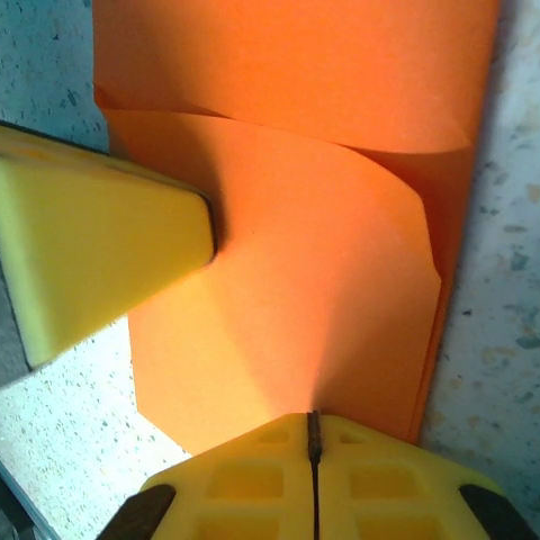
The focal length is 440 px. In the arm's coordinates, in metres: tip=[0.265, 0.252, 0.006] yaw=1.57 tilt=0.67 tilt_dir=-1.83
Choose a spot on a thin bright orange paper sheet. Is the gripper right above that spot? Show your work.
Thin bright orange paper sheet: pixel (312, 312)
Where the gripper would land: (320, 434)
Gap right in the image ≈ 0.000 m
Gap up in the image ≈ 0.029 m
Image right, in the arm's axes = (cos(yaw), sin(yaw)) = (cos(1.57), sin(1.57)) = (0.001, 1.000)
Image up, in the arm's axes = (-sin(yaw), cos(yaw)) = (-1.000, 0.001)
Move = gap right × image right + gap up × image up = 0.000 × (0.001, 1.000) + 0.029 × (-1.000, 0.001) = (-0.029, 0.000) m
New position = tip + move = (0.265, 0.252) + (-0.029, 0.000) = (0.236, 0.252) m
Distance to move = √((-0.029)² + 0.000²) = 0.029 m
Lined up (within 0.02 m)? 0.029 ≥ 0.02, so no
